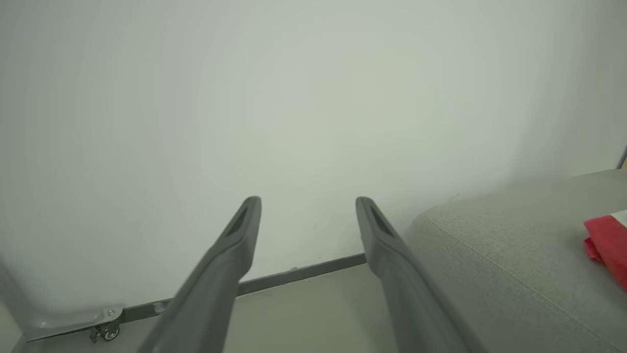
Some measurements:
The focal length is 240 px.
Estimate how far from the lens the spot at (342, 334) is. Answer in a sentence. I'd say 640 millimeters.
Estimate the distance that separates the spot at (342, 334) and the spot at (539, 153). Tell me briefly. Looks like 1104 millimeters.
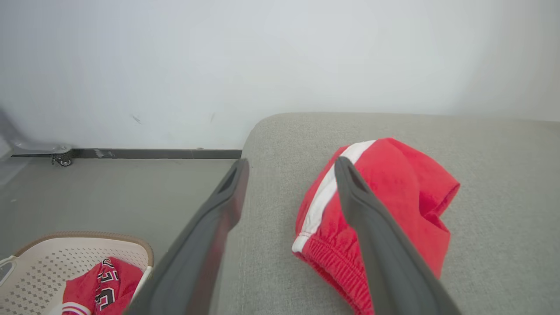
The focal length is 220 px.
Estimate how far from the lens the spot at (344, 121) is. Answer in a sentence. I'd say 448 millimeters.
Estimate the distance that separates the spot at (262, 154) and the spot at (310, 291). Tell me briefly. Looks like 228 millimeters.
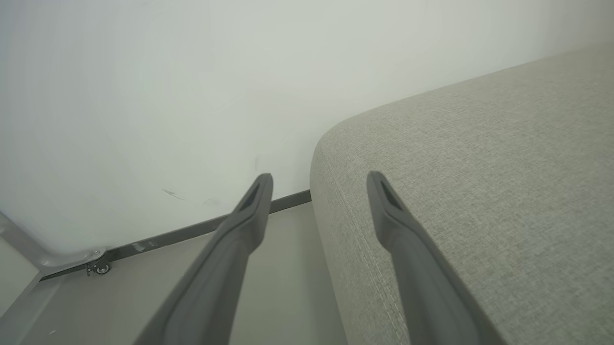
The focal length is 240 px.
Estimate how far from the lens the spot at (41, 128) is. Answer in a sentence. I'd say 561 millimeters.
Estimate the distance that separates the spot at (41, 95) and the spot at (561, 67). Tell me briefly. Looks like 989 millimeters.
